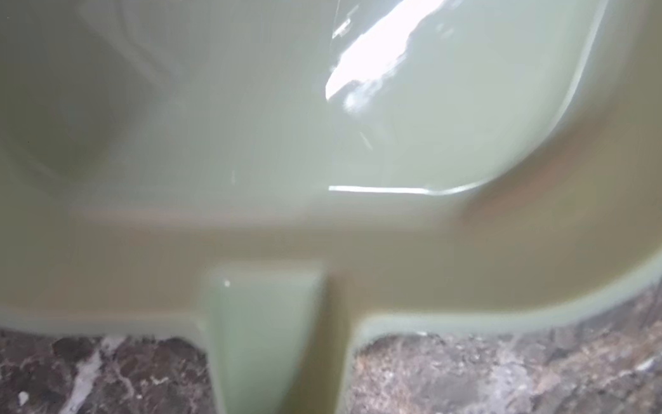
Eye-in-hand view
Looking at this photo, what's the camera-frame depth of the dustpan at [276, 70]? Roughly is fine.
Maybe 0.11 m.
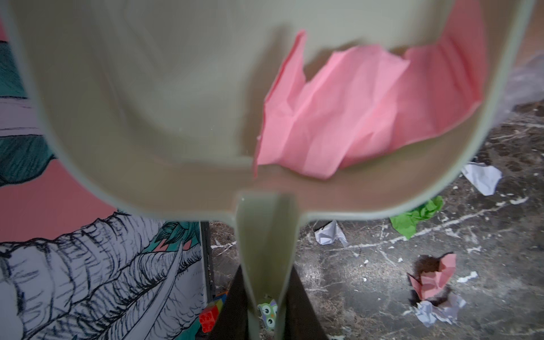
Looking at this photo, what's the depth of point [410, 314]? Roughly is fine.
Maybe 0.33 m.
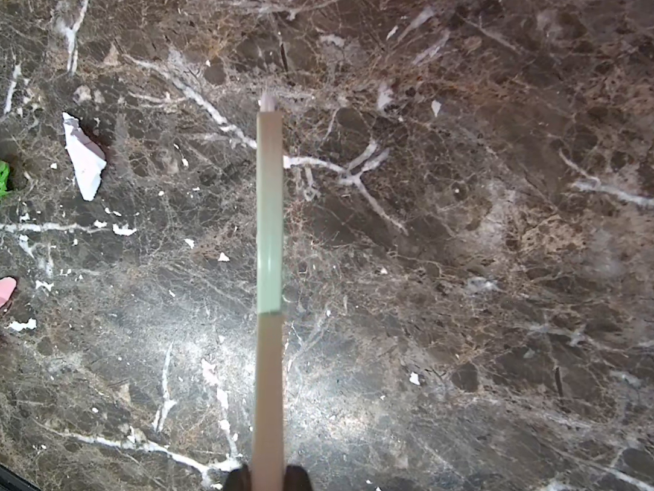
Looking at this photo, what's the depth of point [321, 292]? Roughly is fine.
Maybe 0.28 m.
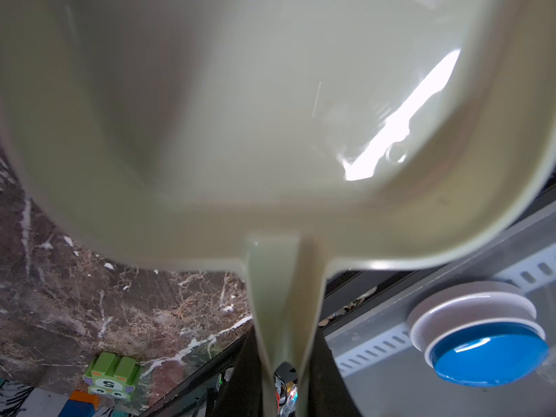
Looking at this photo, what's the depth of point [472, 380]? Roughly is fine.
Maybe 0.17 m.
